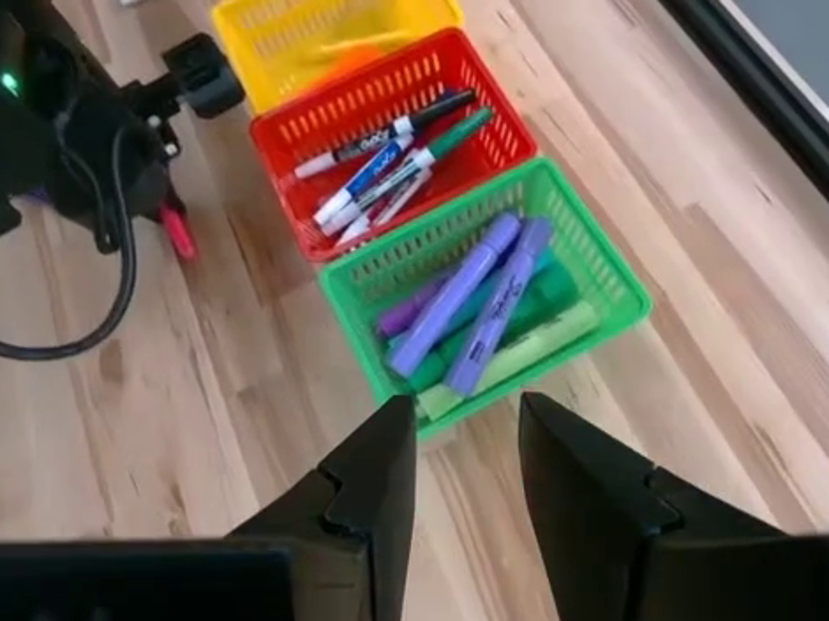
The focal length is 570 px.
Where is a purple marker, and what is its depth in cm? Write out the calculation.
Position in the image: (425, 334)
Endpoints: (396, 371), (514, 215)
Span in pixels = √((514 − 396)² + (371 − 215)²) = 196 px
True span ≈ 11.7 cm
Distance = focal length × true span ÷ span in pixels = 570 × 11.7 ÷ 196 = 34.0 cm
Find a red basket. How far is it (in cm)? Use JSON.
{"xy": [397, 85], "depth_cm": 38.7}
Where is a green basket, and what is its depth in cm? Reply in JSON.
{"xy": [385, 270], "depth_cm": 35.0}
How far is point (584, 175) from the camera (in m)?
0.390
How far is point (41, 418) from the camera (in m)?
0.382
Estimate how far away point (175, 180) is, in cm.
43.0
